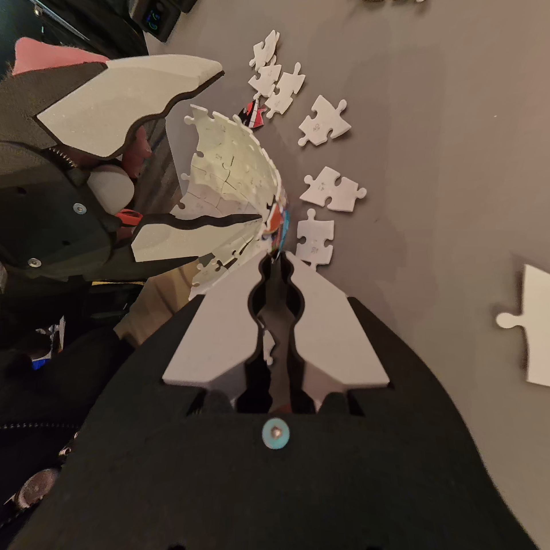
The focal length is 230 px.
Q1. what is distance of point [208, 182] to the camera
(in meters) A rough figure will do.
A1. About 0.20 meters from the camera.

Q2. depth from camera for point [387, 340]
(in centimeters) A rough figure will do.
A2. Depth: 8 centimeters.

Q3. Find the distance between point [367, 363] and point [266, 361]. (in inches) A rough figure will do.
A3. Roughly 4 inches in a straight line.

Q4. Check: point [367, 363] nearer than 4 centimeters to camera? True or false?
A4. false

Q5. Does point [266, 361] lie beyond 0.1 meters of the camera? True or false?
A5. true

